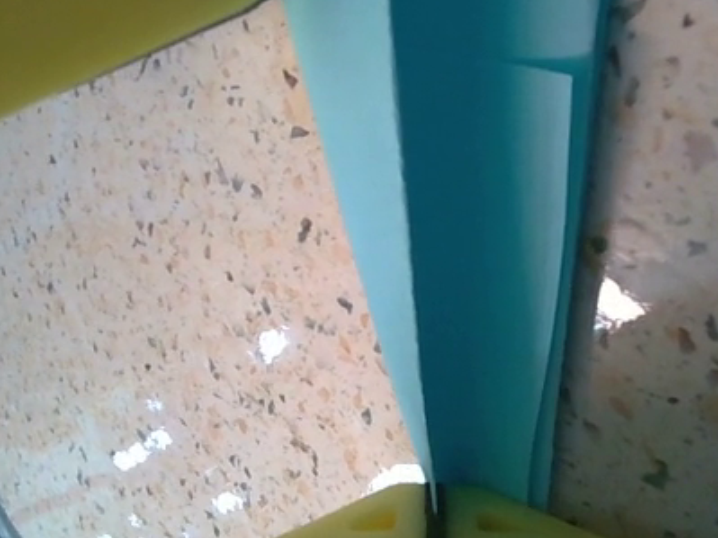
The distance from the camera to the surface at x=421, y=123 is 0.073m.
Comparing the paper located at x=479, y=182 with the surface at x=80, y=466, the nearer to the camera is the paper located at x=479, y=182.
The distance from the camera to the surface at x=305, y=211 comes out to 0.105m.
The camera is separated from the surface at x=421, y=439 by 0.089m.
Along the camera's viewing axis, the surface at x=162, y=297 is 0.142m out.
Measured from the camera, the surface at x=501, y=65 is 0.069m away.
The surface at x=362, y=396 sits 0.105m from the camera.
